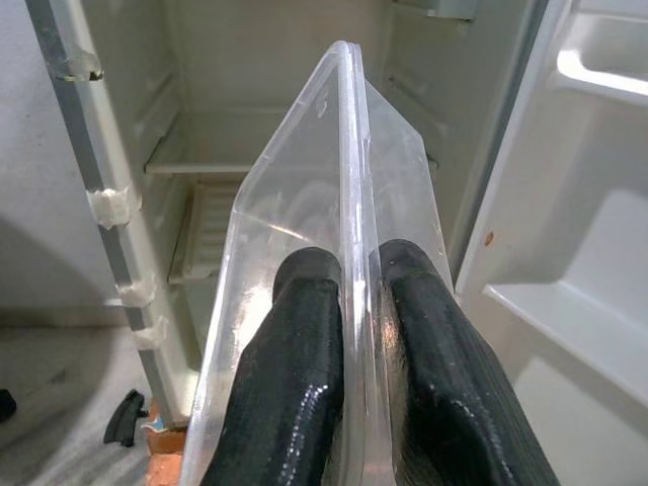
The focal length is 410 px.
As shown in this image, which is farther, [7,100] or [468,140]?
[7,100]

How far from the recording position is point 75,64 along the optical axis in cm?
34.9

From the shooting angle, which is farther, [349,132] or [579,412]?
[579,412]

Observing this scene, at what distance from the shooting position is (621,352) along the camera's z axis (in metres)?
0.332

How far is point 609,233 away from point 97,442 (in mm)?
978

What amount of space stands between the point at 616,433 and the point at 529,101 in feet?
1.069

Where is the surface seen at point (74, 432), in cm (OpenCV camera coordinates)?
(-53.0, 41.3, 86.4)

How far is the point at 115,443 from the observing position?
850 mm

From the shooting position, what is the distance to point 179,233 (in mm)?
659

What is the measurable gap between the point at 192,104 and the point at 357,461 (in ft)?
2.412

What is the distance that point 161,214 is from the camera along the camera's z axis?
22.18 inches

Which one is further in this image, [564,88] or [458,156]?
[458,156]

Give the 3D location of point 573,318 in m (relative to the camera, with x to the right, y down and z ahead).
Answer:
(0.224, 0.071, 0.362)

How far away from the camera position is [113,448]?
0.844m

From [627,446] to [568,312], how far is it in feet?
0.465

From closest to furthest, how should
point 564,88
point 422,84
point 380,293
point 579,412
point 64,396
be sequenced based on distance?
1. point 380,293
2. point 564,88
3. point 579,412
4. point 422,84
5. point 64,396

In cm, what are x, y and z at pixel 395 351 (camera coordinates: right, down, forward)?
(1.2, 1.9, 6.9)

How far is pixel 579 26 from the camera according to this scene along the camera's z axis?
0.899 feet

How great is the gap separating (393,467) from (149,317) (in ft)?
1.691

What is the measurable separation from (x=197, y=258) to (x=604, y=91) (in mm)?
520

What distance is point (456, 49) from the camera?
49.4cm

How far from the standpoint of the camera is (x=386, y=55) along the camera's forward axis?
2.293 ft

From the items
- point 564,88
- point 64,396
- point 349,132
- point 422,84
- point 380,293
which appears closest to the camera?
point 380,293
